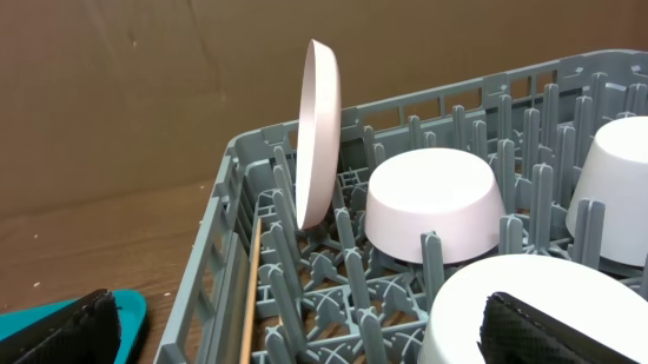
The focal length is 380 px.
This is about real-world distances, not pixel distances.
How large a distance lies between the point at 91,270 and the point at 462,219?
17.43 inches

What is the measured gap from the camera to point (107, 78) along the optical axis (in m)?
0.562

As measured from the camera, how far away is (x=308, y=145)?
43.8 centimetres

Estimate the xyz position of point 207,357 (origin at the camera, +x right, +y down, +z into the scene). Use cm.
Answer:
(-7.3, 11.0, 23.7)

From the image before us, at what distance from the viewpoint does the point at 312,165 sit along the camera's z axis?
0.973 ft

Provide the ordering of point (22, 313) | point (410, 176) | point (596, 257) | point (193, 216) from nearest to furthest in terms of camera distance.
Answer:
point (596, 257) → point (410, 176) → point (22, 313) → point (193, 216)

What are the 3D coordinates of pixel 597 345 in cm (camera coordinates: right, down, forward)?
(4.8, 2.9, 7.1)

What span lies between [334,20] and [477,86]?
0.708ft

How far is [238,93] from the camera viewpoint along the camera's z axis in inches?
22.89

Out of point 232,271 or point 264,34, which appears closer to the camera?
point 232,271

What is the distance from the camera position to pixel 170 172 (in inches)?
25.14

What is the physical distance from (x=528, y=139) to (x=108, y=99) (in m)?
0.582

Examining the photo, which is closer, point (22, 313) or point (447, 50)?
point (22, 313)

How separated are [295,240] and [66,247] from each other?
1.229 feet

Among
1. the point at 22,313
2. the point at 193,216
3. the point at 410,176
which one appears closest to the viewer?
the point at 410,176

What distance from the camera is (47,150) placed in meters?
0.615

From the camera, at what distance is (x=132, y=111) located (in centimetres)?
58.8

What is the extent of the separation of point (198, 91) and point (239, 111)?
70 millimetres

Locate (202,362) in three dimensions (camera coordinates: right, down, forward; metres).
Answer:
(-0.074, 0.109, 0.229)

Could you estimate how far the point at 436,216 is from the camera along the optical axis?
0.279m

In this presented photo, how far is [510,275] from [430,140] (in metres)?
0.268

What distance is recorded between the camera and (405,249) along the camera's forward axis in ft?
0.967

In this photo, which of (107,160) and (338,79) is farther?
(107,160)
